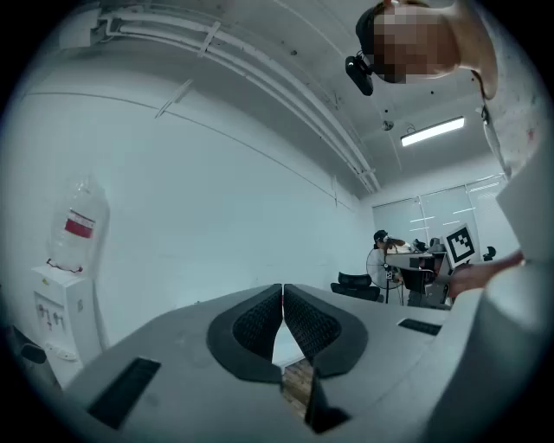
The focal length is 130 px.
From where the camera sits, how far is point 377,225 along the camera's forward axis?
8.600 ft

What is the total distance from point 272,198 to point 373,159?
131.08 inches

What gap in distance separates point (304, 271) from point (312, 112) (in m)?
1.862

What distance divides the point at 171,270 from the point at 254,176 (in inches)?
38.93

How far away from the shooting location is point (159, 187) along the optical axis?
0.661m

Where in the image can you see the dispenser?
(61, 303)

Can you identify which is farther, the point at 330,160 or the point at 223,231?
the point at 330,160

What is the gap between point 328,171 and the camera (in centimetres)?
221.4

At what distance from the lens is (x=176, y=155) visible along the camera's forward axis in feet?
2.437

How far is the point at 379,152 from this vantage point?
253.5 centimetres

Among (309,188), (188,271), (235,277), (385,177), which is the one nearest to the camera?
(188,271)

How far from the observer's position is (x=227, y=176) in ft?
3.240

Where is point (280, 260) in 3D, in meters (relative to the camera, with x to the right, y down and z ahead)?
(0.022, 0.374, 1.178)

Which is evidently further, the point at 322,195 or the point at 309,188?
the point at 322,195

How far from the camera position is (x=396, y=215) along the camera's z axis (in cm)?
233.5

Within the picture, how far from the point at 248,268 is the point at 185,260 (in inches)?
18.10

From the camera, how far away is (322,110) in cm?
123.7

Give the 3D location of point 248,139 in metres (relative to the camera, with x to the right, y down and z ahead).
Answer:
(-0.304, -0.802, 1.168)
